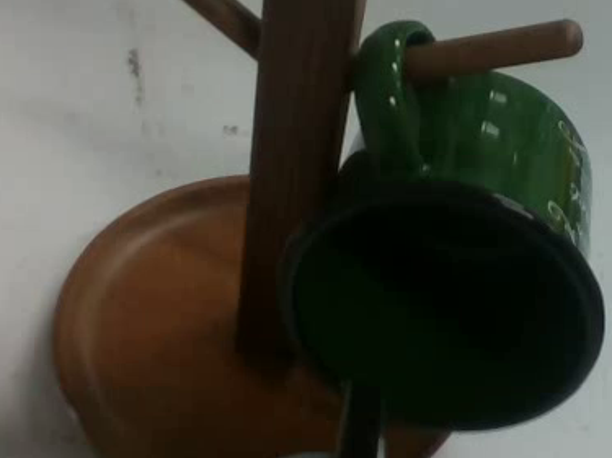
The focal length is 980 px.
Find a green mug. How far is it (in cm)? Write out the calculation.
Location: (449, 281)
Edges: (399, 420), (521, 82)
Size in the image = sqrt((521 - 399)**2 + (420 - 82)**2) = 359 px
Real size ~ 10.8 cm
Distance = focal length * real size / size in the image = 980 * 10.8 / 359 = 29.5 cm
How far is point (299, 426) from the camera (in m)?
0.339
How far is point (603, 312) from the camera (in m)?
0.259
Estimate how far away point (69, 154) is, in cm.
42.3
